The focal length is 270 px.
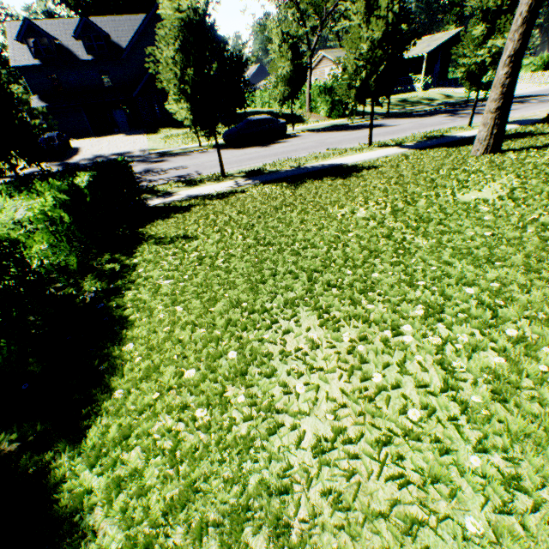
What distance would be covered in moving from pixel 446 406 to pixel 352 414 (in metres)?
0.65

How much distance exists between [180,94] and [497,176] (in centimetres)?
1063

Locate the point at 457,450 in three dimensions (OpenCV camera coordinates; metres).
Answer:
(1.13, 1.09, 1.69)

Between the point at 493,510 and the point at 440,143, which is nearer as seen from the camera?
the point at 493,510

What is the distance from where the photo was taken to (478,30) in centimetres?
1405

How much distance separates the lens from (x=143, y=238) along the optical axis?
6.54 meters

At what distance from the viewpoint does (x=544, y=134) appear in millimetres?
11602

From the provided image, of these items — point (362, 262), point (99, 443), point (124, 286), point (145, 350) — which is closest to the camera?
point (99, 443)

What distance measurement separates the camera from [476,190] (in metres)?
6.28

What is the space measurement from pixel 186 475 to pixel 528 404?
2.31 meters

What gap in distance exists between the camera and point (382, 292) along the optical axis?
10.5 feet

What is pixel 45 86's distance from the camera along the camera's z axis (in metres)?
29.1

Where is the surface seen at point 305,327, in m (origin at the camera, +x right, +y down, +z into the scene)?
(0.34, 0.57, 2.96)

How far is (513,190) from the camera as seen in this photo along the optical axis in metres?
5.61

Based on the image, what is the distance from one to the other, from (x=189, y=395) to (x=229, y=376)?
1.26ft

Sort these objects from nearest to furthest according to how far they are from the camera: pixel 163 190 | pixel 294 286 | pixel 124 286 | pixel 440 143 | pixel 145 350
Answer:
1. pixel 145 350
2. pixel 294 286
3. pixel 124 286
4. pixel 163 190
5. pixel 440 143

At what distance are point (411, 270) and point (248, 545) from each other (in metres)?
3.22

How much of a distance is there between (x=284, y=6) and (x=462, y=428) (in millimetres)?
33937

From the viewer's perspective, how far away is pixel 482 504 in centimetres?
145

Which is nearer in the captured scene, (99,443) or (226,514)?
(226,514)

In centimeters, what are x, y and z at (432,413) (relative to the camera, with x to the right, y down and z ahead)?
(110, 97, 192)

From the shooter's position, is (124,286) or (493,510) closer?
(493,510)

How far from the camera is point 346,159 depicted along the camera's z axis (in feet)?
42.9
